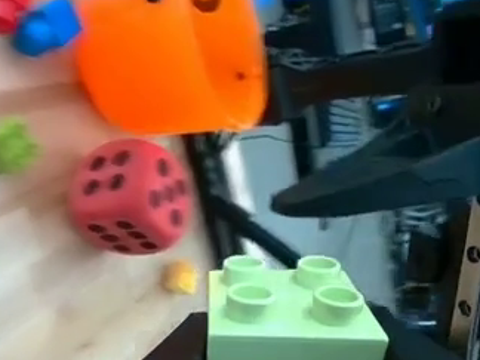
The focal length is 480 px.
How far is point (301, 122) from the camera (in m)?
1.029
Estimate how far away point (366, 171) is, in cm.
13.6
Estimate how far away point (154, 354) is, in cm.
8.1
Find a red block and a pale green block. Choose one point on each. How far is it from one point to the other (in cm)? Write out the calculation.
Red block: at (129, 190), depth ≈ 39.4 cm
Pale green block: at (297, 350), depth ≈ 8.6 cm
Difference across the image ≈ 11.6 cm
Depth difference = 39.4 − 8.6 = 30.8 cm
Straight-line distance = √(difference across the image² + depth difference²) = √(11.6² + 30.8²) = 32.9 cm
